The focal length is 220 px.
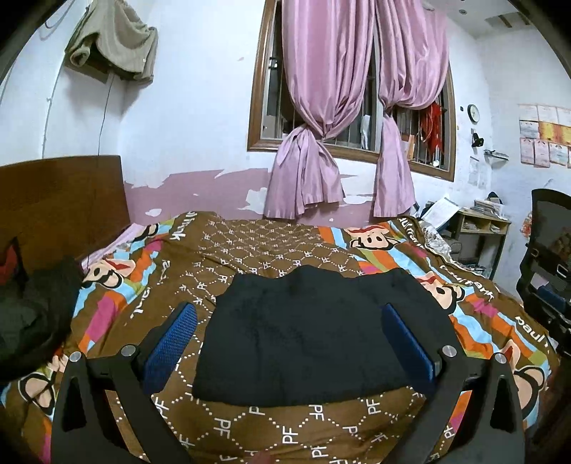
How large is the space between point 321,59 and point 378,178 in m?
0.892

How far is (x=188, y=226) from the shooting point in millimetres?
985

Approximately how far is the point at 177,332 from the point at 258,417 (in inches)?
11.55

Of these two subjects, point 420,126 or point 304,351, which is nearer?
point 304,351

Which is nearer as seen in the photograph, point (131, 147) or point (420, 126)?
point (131, 147)

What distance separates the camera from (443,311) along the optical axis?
394mm

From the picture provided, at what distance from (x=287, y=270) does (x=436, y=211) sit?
1287mm

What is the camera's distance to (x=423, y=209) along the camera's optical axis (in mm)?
1474

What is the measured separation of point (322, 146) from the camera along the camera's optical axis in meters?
1.257

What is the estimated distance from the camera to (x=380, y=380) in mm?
283

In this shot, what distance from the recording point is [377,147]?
1.342 metres

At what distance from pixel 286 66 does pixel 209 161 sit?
0.764m

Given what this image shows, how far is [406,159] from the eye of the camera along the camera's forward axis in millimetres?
1340

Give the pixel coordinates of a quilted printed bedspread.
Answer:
(250,246)

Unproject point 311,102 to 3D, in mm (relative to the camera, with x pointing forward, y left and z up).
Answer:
(1148, -148, 839)

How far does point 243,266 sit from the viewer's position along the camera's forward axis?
701mm

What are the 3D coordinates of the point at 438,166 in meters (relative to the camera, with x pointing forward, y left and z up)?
(1.481, -1.292, 0.635)

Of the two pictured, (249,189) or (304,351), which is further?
(249,189)
